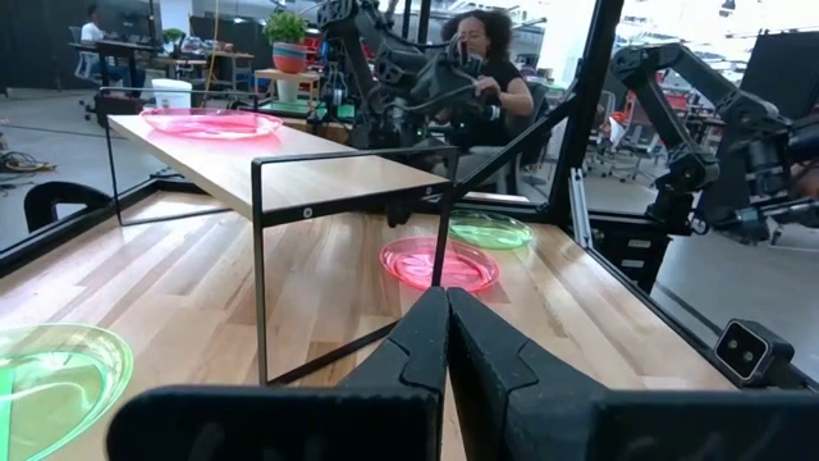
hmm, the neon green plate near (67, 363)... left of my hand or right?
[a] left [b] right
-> a
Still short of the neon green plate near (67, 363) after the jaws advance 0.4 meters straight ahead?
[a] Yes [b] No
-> b
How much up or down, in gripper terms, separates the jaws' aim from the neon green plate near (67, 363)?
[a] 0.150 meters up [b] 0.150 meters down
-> b
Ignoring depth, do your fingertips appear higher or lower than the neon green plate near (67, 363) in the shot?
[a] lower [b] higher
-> b
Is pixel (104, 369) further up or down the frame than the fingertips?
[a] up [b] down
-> b
